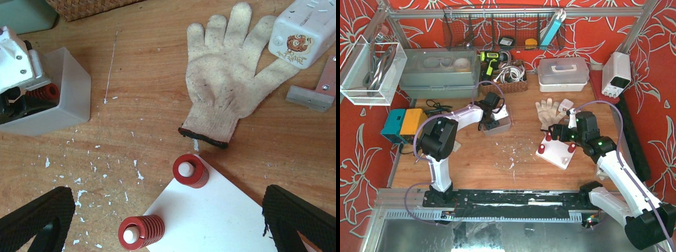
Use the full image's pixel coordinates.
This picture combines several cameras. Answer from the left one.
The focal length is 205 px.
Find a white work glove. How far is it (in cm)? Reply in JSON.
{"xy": [231, 79], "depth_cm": 27.7}
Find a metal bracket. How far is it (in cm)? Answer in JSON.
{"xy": [315, 94], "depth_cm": 22.5}
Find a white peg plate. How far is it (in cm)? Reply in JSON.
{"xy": [220, 221], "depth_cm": 21.8}
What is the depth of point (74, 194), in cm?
30.5
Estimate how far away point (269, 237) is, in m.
0.200
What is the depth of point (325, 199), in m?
0.207
